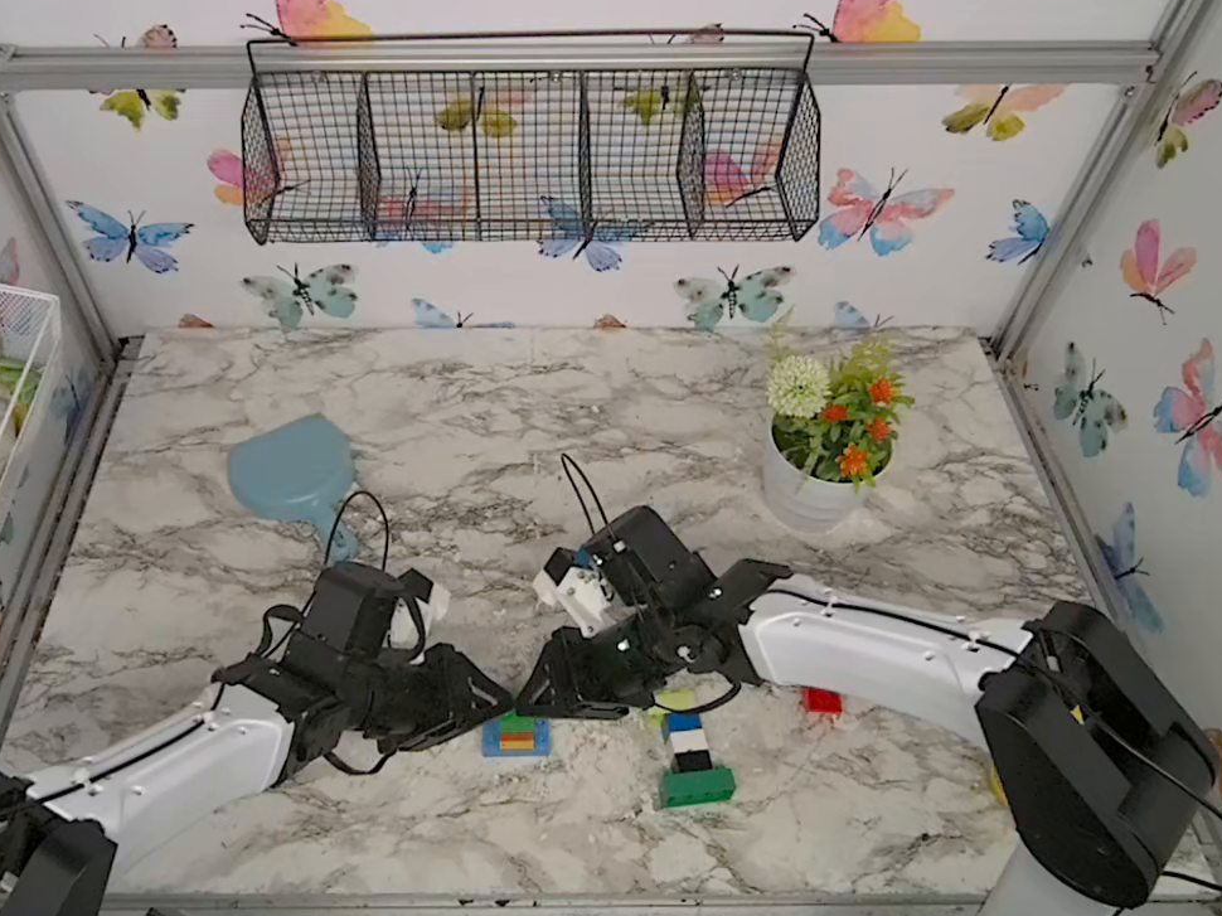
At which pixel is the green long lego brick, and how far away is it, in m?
(682, 786), 0.858 m
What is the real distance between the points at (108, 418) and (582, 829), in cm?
75.5
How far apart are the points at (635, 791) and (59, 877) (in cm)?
56.3
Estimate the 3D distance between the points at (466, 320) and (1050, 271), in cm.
72.2
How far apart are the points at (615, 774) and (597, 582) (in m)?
0.204
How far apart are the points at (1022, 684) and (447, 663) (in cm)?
42.5
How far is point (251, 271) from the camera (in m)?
1.199
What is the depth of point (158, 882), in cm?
82.5
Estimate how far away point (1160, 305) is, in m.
0.987
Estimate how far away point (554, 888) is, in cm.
82.6
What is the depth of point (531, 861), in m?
0.838
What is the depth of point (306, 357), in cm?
122.6
